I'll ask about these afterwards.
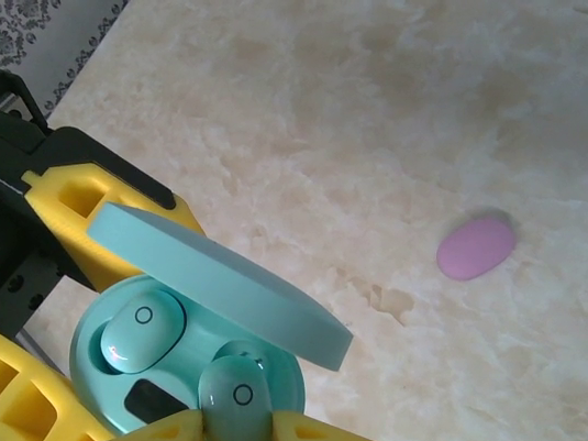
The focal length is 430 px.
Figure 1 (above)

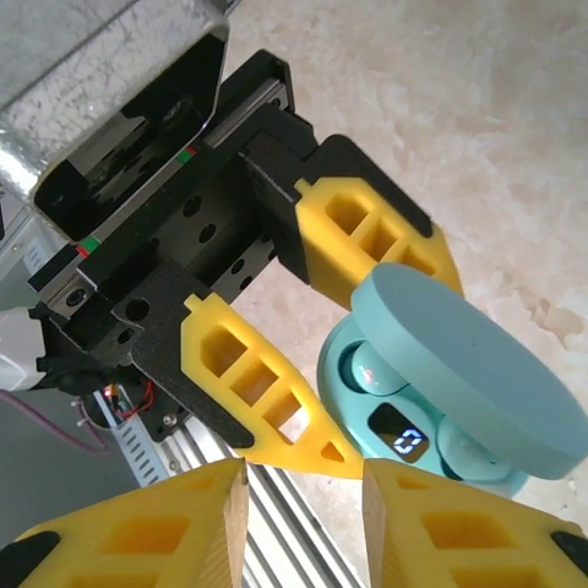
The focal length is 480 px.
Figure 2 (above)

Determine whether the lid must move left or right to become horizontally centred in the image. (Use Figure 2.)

left

